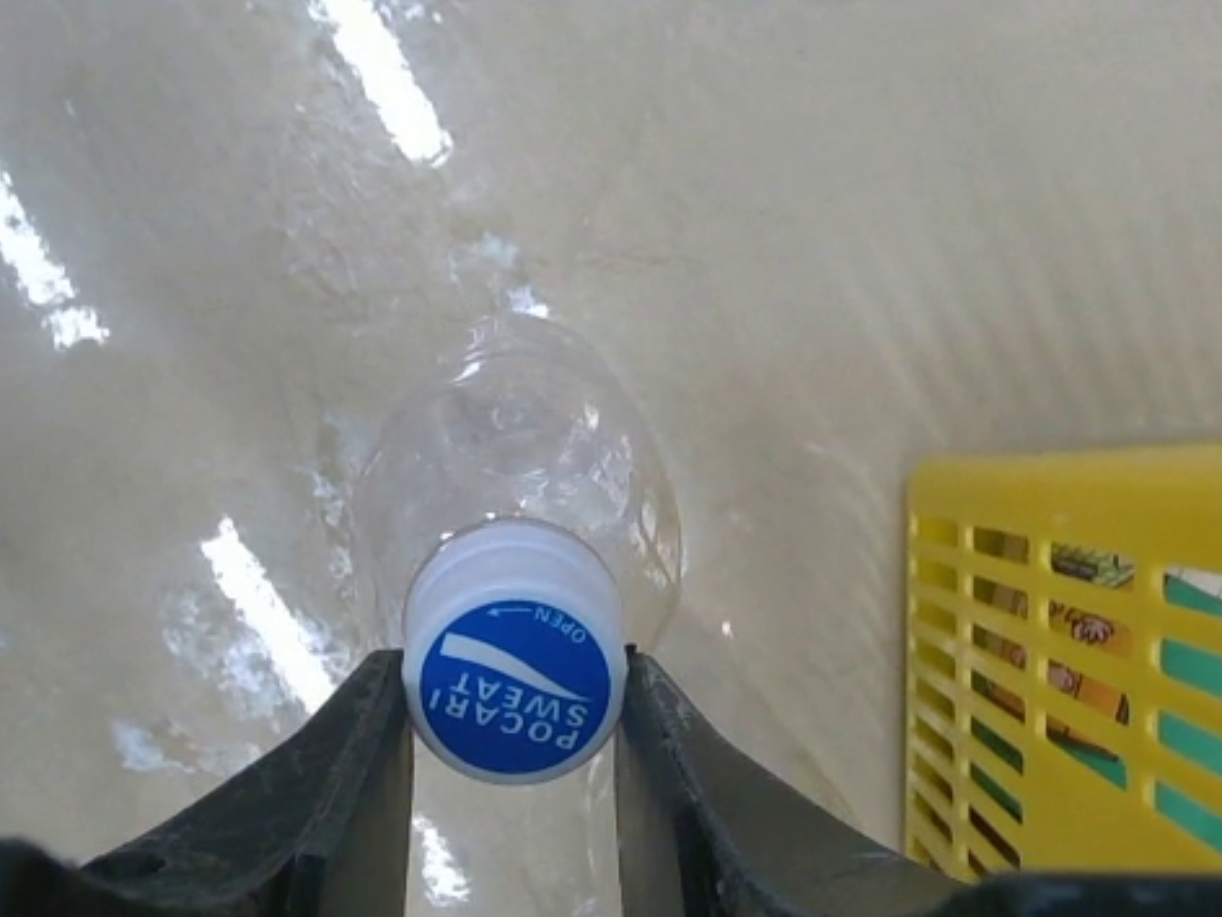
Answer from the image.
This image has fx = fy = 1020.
please estimate depth for the small cap near [513, 669]
Give it in centimetres. Spell it out.

thirteen centimetres

gripper aperture needed for the small cap near [513, 669], in centimetres? Spell it out.

three centimetres

Camera-to-labelled bottle near [519, 540] range, in centimetres? Spell it out.

fourteen centimetres

